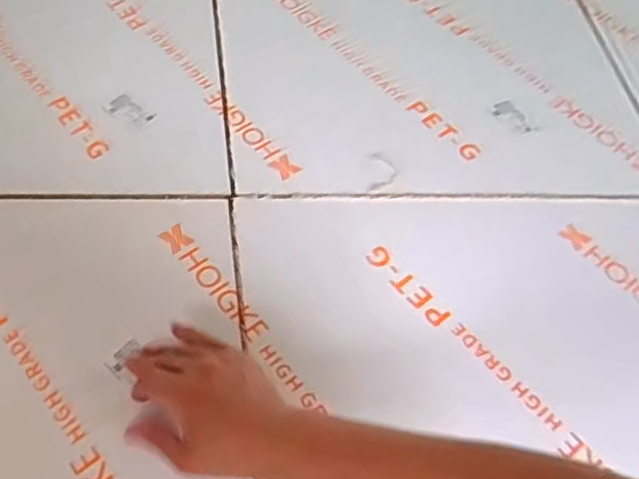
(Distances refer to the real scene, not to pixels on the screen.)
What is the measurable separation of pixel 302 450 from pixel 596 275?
0.377m

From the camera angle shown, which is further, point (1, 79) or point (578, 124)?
point (578, 124)

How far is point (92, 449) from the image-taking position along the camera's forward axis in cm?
48.6

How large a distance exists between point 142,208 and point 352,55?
1.054 feet

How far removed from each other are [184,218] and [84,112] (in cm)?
16.6

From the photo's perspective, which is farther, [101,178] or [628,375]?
[628,375]

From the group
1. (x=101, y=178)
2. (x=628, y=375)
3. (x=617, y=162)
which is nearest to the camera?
(x=101, y=178)

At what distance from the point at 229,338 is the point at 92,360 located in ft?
0.390

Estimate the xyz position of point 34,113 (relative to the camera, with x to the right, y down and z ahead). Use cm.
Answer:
(-29.8, -13.2, 64.6)

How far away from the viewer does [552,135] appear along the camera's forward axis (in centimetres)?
76.3

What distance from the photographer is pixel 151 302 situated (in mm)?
562

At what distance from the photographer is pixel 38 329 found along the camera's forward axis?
0.523 meters

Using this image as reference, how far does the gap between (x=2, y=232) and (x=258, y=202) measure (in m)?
0.246

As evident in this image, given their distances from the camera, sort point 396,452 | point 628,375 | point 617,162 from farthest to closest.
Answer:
1. point 617,162
2. point 628,375
3. point 396,452

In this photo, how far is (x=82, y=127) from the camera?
2.133 ft

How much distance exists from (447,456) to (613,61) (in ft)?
1.948

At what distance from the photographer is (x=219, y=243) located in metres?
0.614

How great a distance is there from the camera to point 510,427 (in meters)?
0.597

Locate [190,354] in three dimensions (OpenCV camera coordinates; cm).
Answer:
(-10.1, 8.9, 49.2)

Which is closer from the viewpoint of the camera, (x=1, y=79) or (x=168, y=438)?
(x=168, y=438)

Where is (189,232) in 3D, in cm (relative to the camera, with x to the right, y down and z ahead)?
(-12.7, -0.7, 61.6)

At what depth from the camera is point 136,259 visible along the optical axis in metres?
0.580

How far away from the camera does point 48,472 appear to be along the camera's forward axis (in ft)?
1.540
